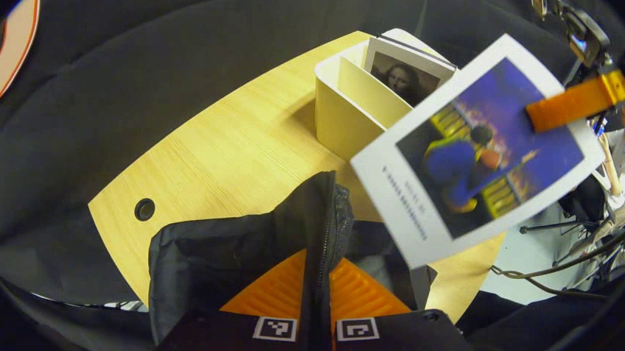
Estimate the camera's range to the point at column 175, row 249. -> 310 mm
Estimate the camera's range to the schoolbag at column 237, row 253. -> 328 mm
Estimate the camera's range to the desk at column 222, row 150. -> 489 mm
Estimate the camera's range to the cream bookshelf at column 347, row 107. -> 355 mm
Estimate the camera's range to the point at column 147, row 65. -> 308 mm
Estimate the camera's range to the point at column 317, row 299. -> 94 mm
